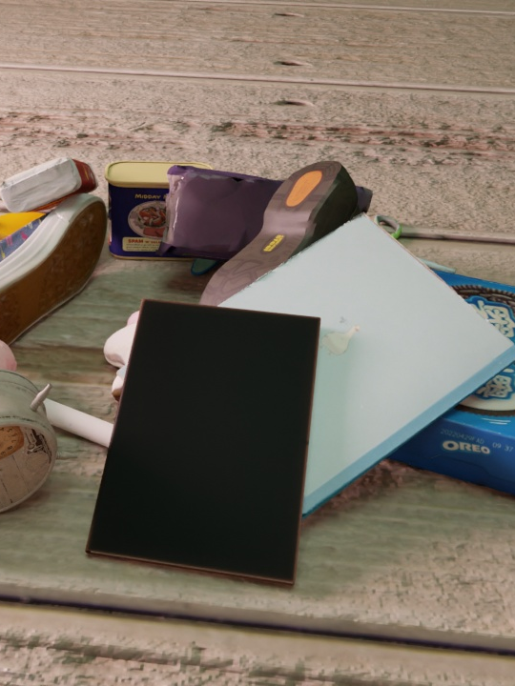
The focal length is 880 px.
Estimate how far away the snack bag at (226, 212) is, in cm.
87.3
